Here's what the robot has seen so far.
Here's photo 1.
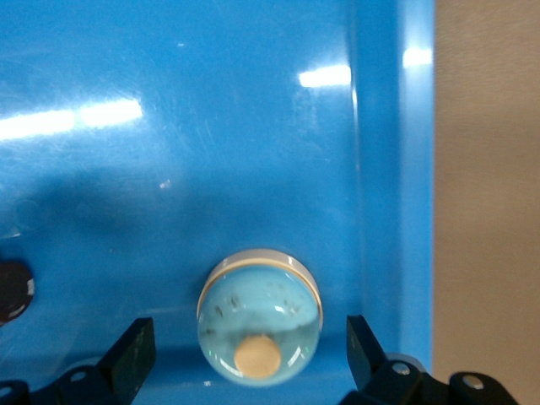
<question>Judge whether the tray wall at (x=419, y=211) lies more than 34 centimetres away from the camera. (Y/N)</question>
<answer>N.</answer>
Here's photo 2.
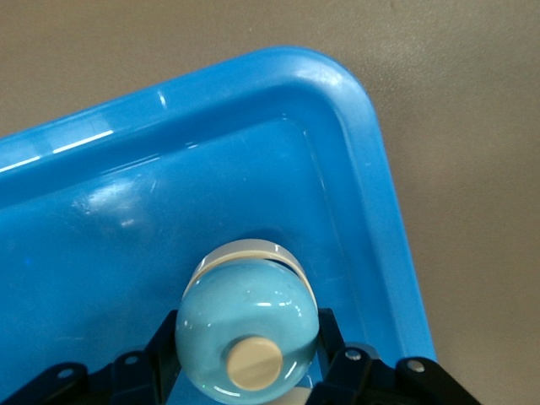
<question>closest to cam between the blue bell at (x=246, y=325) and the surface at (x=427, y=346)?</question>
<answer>The blue bell at (x=246, y=325).</answer>
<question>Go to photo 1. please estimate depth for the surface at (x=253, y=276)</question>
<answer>14.7 centimetres.</answer>
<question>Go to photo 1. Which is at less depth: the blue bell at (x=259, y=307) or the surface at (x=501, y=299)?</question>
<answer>The blue bell at (x=259, y=307).</answer>
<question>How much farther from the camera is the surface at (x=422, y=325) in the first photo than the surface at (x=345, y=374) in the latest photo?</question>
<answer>4.8 centimetres.</answer>
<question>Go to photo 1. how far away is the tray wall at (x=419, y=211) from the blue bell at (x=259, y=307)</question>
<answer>7.9 centimetres.</answer>
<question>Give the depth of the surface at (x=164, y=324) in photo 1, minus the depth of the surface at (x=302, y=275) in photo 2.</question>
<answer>3.7 centimetres.</answer>
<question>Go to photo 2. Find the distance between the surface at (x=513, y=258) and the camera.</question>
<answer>16.8 centimetres.</answer>
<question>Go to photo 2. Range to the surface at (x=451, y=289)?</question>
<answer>17.1 centimetres.</answer>
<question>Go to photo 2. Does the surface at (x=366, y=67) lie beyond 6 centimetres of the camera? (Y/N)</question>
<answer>Y.</answer>
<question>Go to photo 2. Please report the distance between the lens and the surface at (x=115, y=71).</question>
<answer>15.0 centimetres.</answer>
